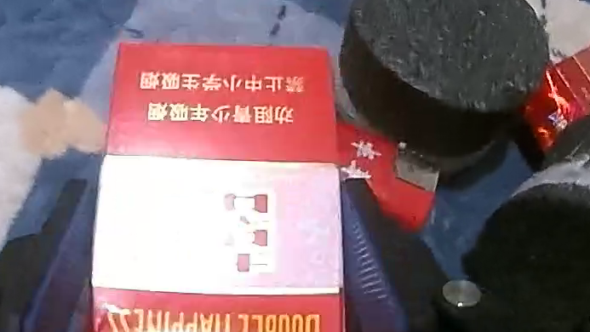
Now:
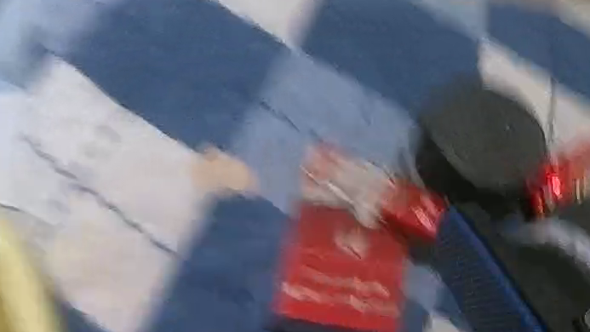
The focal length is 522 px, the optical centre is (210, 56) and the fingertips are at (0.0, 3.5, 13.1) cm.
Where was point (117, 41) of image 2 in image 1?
out of view
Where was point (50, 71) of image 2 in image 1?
out of view
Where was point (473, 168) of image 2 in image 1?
[435, 78]
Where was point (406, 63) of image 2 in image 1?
out of view
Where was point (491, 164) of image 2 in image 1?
[462, 70]
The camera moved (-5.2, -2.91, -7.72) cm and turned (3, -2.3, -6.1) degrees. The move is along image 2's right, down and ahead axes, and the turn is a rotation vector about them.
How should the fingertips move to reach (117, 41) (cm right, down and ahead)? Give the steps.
In image 1: out of view, so can't triangulate
Depth ≈ 30.2 cm
Right of the camera = (x - centre x) × depth / focal length = (117 - 210) × 30.2 / 522 = -5.4 cm
Down from the camera = (y - centre y) × depth / focal length = (41 - 56) × 30.2 / 522 = -0.9 cm
Offset = (right, down, depth) - fingertips = (-5.4, -0.9, 30.2) - (0.0, 3.5, 13.1) = (-5.4, -4.4, 17.1) cm
Between the fingers? no
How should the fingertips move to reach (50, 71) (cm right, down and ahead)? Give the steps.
In image 1: out of view, so can't triangulate
Depth ≈ 28.4 cm
Right of the camera ≈ -9.0 cm
Down from the camera ≈ 0.8 cm
Offset = (right, down, depth) - fingertips = (-9.0, 0.8, 28.4) - (0.0, 3.5, 13.1) = (-9.0, -2.7, 15.3) cm
Between the fingers? no
